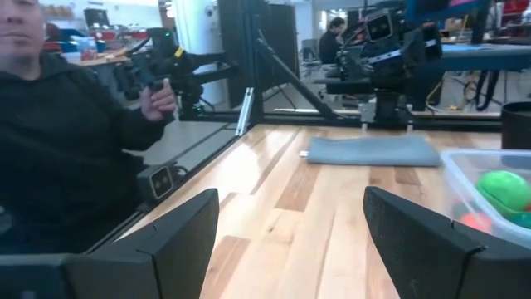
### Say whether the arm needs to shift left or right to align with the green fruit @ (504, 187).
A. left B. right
B. right

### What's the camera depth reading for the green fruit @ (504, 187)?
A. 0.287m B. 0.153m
A. 0.287m

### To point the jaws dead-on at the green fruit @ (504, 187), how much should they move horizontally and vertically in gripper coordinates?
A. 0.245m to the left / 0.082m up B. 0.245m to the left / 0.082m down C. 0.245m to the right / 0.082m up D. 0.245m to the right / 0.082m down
D. 0.245m to the right / 0.082m down

